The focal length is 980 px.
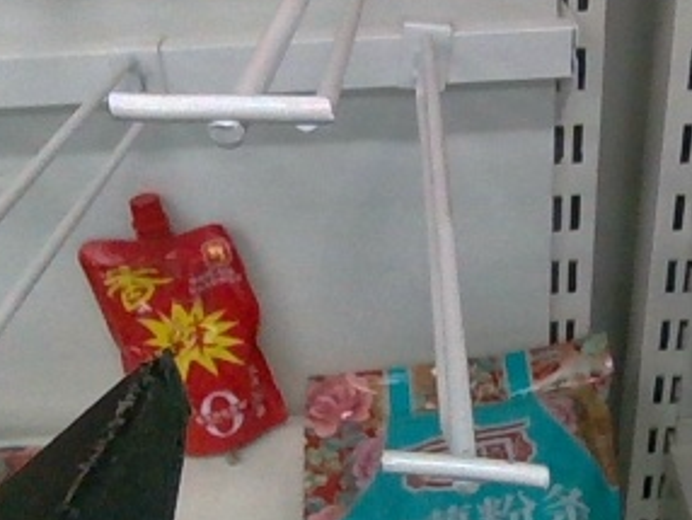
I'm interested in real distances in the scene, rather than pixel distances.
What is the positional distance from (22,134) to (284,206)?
0.15m

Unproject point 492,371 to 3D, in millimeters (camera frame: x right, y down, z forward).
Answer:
(96, 73, 636)

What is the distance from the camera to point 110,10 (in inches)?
20.16

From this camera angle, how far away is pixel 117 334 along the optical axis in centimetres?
62.7

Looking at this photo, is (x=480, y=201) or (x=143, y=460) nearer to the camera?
(x=143, y=460)

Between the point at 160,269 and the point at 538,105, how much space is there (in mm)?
245

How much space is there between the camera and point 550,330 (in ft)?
2.14

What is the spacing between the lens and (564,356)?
63.7 centimetres

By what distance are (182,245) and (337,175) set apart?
101 millimetres

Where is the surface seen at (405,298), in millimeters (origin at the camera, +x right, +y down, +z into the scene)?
(39, 25, 629)

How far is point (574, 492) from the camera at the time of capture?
0.53m

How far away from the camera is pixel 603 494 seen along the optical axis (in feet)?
1.78

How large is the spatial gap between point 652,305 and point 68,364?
0.38 m

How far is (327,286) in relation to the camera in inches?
24.52

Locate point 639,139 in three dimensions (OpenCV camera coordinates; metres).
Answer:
(0.186, -0.076, 0.594)

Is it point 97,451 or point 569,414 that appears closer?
point 97,451

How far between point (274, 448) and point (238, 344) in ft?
0.26

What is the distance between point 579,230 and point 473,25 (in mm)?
169

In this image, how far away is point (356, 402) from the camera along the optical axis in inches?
25.42

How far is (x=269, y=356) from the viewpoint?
64.9 centimetres

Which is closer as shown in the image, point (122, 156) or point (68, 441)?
point (68, 441)
